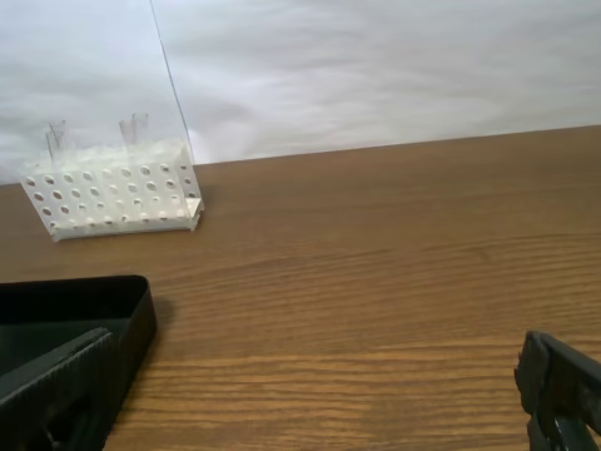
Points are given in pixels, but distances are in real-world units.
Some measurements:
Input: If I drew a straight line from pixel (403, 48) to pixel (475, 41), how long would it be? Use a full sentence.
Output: The distance of pixel (403, 48) from pixel (475, 41) is about 9.4 cm.
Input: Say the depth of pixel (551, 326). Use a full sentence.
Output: The range from the camera to pixel (551, 326) is 29.7 cm.
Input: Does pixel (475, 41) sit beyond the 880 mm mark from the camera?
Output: No
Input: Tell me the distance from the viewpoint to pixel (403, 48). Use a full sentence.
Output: The z-distance from the camera to pixel (403, 48) is 53.9 cm.
